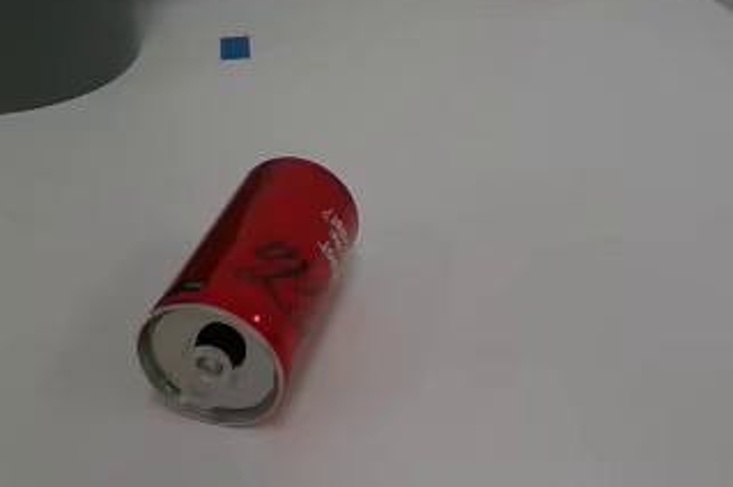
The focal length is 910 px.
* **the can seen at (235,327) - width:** 0.049 m
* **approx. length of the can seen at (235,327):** 0.110 m
